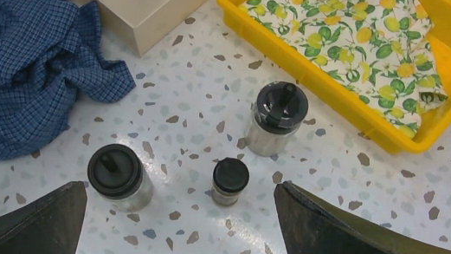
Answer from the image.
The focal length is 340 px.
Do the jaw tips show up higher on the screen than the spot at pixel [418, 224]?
Yes.
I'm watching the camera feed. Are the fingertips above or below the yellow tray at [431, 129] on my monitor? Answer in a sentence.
The fingertips appear below the yellow tray at [431, 129] in the 2D image.
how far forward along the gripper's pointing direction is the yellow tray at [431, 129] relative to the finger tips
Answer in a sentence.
The along-axis distance from the fingertips to the yellow tray works out to 22.2 centimetres.
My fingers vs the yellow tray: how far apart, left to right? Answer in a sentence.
The side offset from the fingertips to the yellow tray works out to 33.1 centimetres right.
